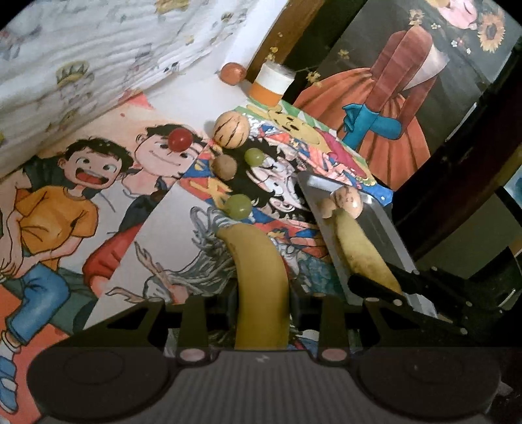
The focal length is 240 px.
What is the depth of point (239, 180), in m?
0.29
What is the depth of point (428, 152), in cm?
82.3
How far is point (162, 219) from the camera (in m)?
0.19
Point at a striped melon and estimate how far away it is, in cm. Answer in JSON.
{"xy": [230, 132], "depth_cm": 30.1}
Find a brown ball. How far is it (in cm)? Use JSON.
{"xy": [224, 165], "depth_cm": 26.6}
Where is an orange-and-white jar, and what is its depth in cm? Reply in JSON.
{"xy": [272, 84], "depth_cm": 49.4}
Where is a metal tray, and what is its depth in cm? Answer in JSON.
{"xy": [384, 228], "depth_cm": 40.5}
